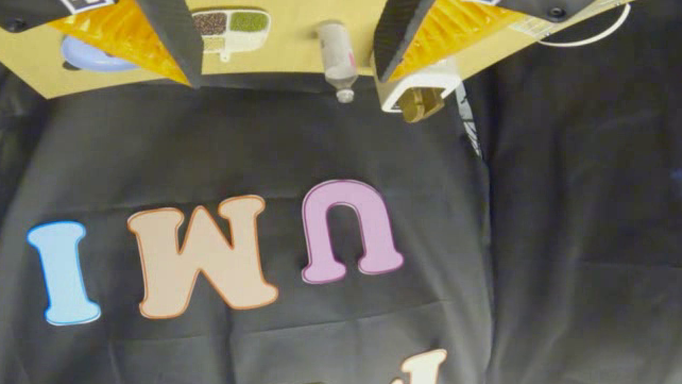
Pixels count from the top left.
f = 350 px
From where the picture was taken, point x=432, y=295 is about 1013 millimeters away.
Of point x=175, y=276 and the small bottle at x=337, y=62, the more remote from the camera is point x=175, y=276.
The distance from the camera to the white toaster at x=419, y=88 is 652 millimeters.
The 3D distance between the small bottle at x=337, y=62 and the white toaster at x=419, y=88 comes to 175 millimeters.
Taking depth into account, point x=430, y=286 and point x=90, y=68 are 1096 millimeters apart.
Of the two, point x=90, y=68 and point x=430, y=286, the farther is point x=430, y=286.
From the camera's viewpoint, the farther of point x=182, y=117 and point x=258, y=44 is point x=182, y=117.
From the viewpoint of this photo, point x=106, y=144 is 714 millimeters away.
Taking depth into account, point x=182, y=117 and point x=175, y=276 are 457 millimeters apart.
